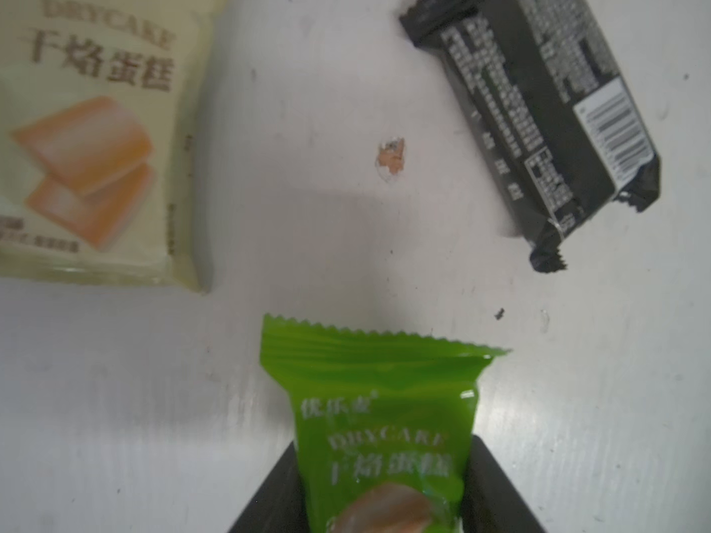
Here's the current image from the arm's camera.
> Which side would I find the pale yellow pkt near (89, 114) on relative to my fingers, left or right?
Confirmed: left.
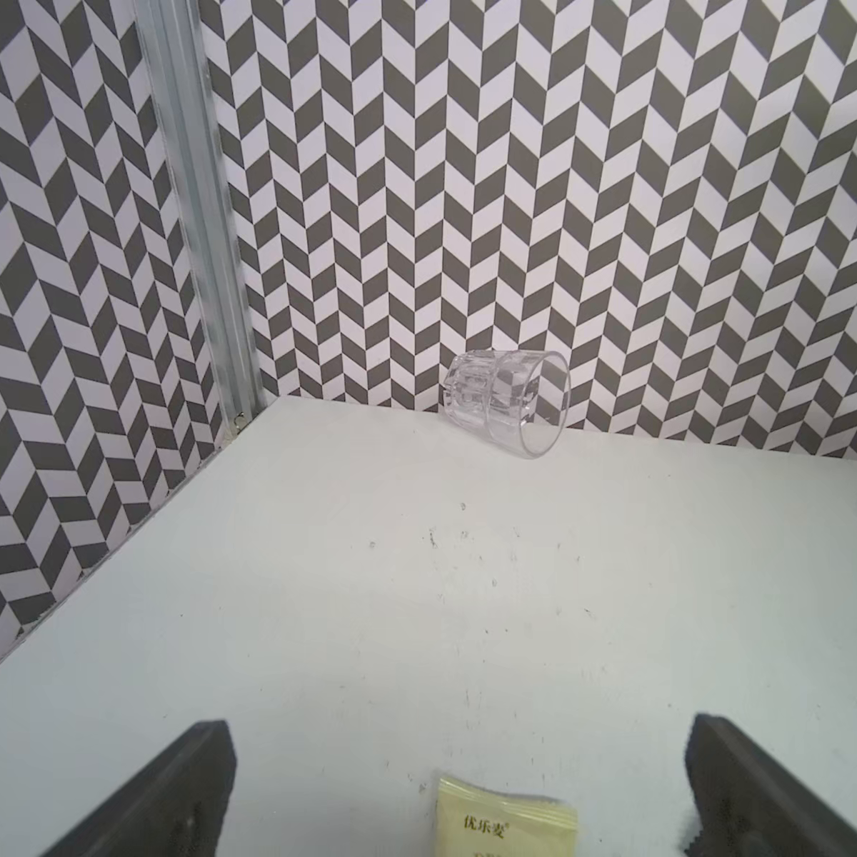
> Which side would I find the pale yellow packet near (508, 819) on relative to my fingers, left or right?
Confirmed: right.
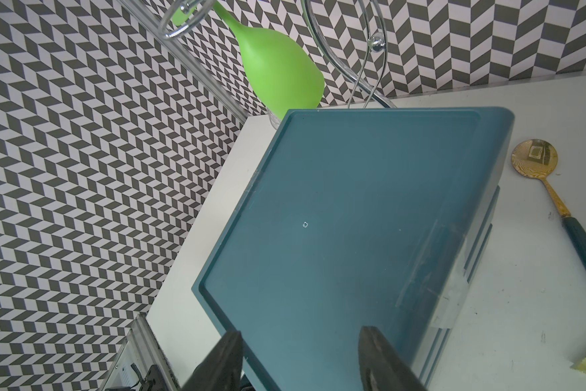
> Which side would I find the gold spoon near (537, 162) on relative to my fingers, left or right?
Confirmed: right.
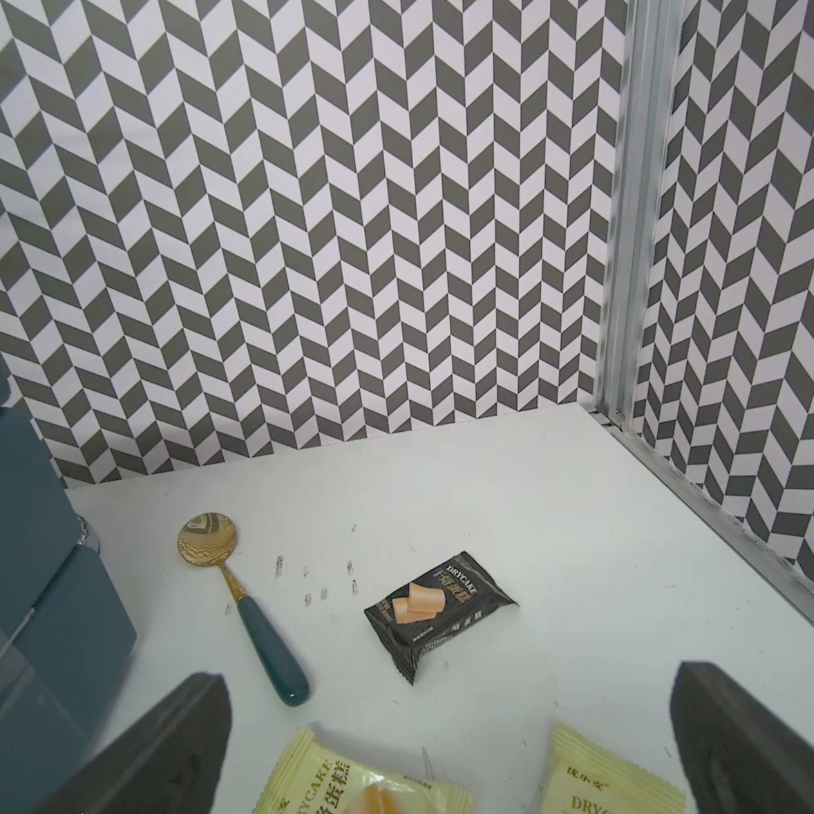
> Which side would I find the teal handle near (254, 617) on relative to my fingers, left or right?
Confirmed: left.
